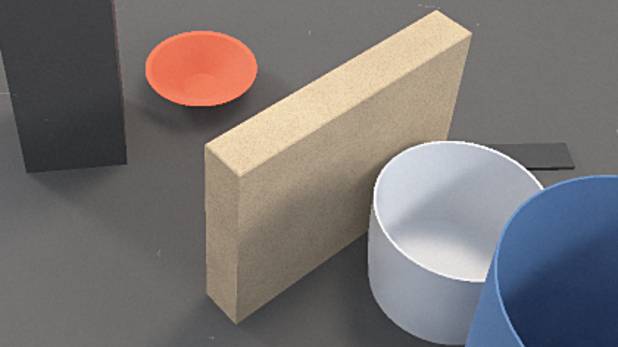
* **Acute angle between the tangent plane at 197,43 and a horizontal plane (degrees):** 41
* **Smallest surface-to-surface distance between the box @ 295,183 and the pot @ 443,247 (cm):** 0.5
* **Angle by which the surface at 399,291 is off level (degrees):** 86
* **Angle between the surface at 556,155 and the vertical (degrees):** 90
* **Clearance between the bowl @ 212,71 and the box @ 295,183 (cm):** 10.4
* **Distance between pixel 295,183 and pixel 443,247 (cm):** 14.3
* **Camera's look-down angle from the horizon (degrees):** 49
